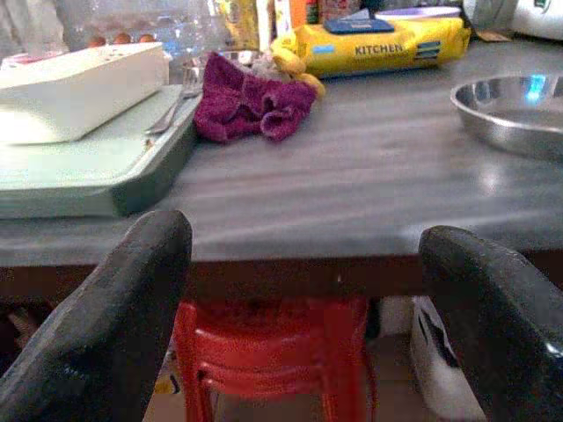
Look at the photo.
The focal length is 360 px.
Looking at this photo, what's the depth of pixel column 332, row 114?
Roughly 38.7 cm.
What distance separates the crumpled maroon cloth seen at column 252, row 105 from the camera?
Roughly 35.9 cm.
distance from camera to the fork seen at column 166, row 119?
Roughly 34.2 cm.
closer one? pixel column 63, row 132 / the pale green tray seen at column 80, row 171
The pale green tray seen at column 80, row 171.
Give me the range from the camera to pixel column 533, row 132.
Roughly 24.1 cm.
